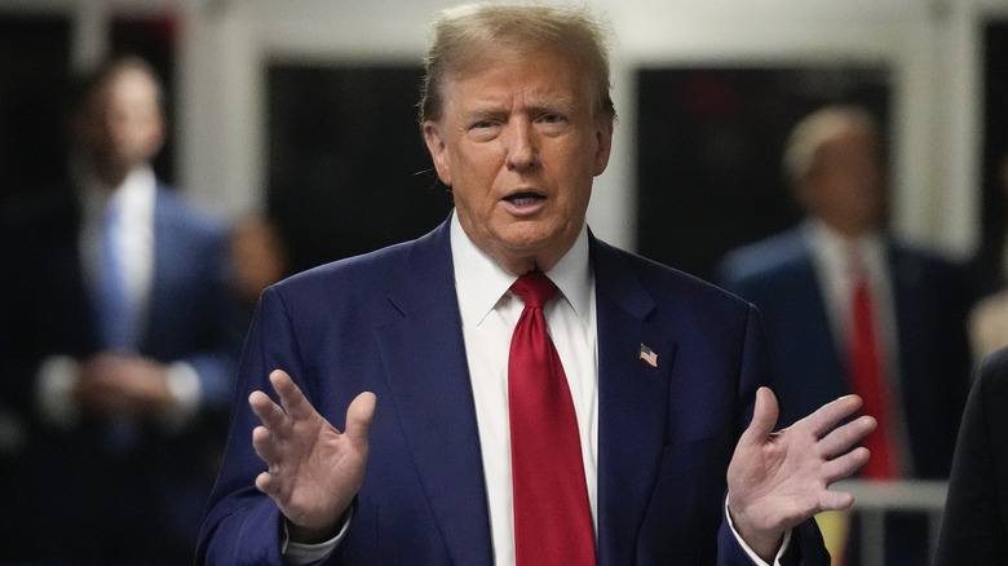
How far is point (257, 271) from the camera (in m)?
12.141
